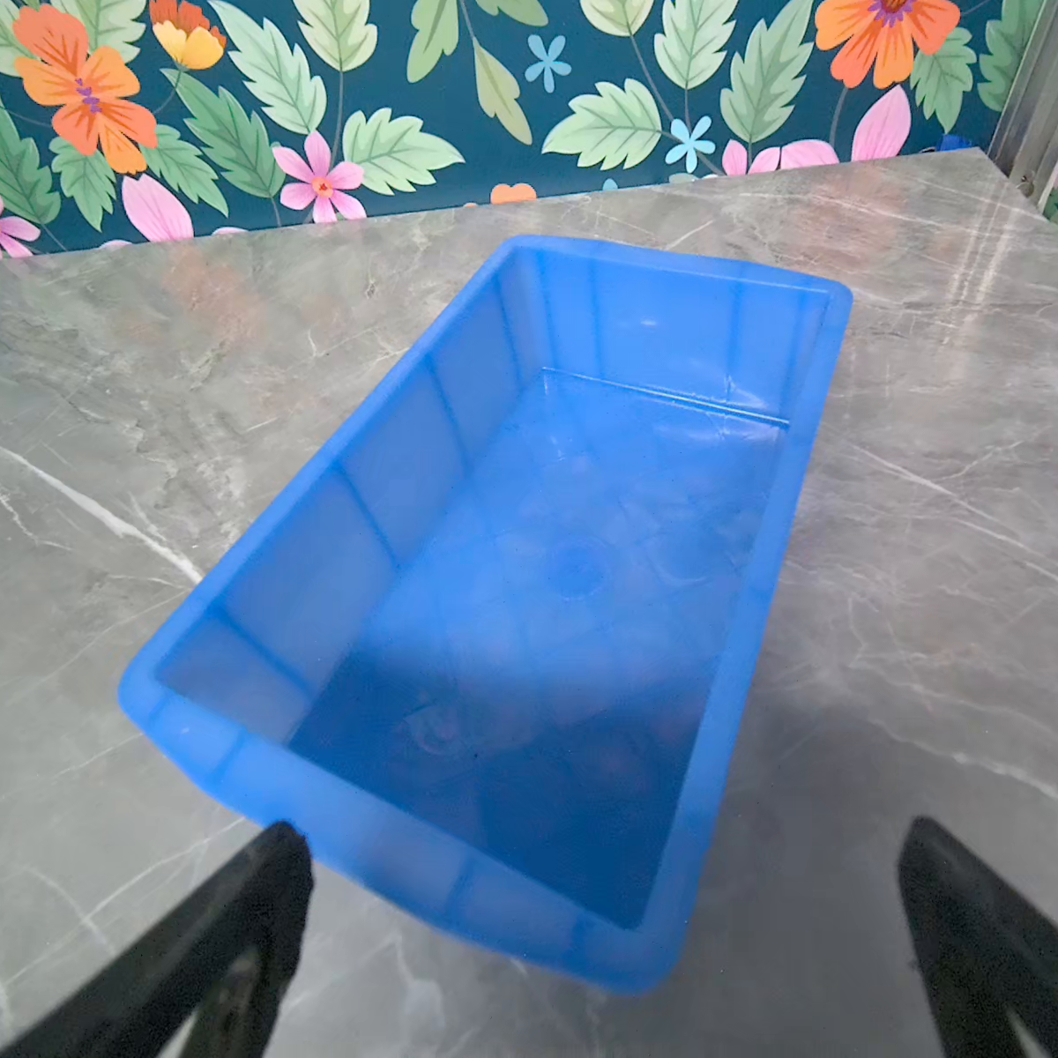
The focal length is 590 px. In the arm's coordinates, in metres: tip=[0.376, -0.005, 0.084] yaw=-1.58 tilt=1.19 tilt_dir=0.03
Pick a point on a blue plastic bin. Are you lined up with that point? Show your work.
Blue plastic bin: pixel (449, 674)
Going straight down, the gripper lands at: (611, 929)
Error right in the image ~ -0.050 m
Error up in the image ~ 0.066 m
Image right, in the arm's axes = (cos(yaw), sin(yaw)) = (cos(-1.58), sin(-1.58)) = (-0.009, -1.000)
Image up, in the arm's axes = (-sin(yaw), cos(yaw)) = (1.000, -0.009)
Move = error right * image right + error up * image up = -0.050 * (-0.009, -1.000) + 0.066 * (1.000, -0.009) = (0.066, 0.049) m
Target = tip + move = (0.376, -0.005) + (0.066, 0.049) = (0.442, 0.044) m
Distance to move = sqrt(0.066**2 + 0.049**2) = 0.082 m
Lined up (within 0.02 m)? 0.082 >= 0.02, so no
